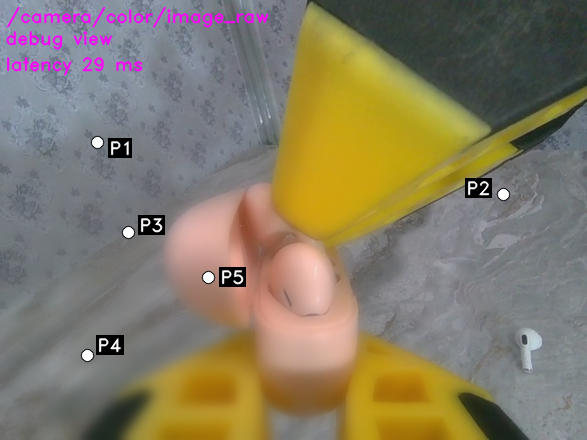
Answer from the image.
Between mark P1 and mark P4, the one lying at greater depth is mark P1.
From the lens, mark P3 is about 21.6 inches away.
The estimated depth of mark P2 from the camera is 16.8 inches.
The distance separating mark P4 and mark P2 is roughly 19.0 inches.
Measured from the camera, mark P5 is 2.6 inches away.
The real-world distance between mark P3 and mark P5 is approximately 21.2 inches.
